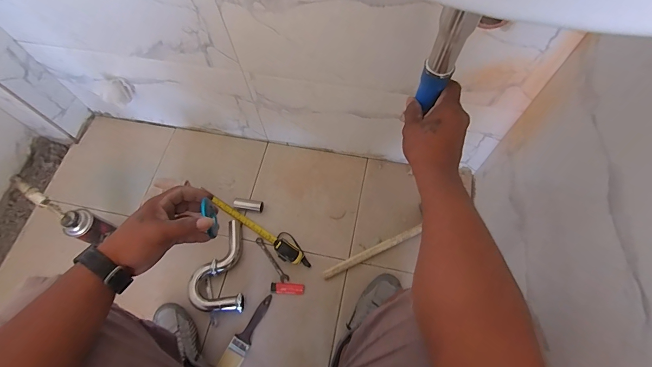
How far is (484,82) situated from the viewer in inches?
25.27

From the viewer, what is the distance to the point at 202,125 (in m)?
1.032

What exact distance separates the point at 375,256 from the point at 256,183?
38.9 cm

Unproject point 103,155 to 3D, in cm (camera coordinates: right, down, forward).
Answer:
(-68.5, -8.6, 105.7)

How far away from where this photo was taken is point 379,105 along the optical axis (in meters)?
0.762

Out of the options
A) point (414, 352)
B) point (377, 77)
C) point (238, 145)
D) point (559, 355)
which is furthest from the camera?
point (238, 145)

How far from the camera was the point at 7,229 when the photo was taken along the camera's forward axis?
3.281 ft

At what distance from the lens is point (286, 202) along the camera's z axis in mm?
949

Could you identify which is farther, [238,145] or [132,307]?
[238,145]

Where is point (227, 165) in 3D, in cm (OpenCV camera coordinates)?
(-29.3, -5.4, 101.9)

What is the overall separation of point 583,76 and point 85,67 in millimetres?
1082

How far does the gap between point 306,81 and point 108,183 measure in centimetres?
71.0

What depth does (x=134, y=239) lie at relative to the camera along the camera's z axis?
419 mm

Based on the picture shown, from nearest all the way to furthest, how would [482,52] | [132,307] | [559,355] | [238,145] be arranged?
[559,355] → [482,52] → [132,307] → [238,145]

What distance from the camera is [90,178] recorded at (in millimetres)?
1030

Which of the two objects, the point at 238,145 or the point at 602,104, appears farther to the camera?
the point at 238,145

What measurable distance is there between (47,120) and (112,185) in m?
0.252

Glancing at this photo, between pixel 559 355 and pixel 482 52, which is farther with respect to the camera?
pixel 482 52

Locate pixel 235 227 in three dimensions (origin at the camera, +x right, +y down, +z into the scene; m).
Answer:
(-0.240, 0.115, 0.905)

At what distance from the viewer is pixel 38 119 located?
0.977 metres

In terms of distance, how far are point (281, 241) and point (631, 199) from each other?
65.6cm

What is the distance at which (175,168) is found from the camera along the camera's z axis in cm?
104.5

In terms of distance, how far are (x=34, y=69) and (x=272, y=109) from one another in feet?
2.104
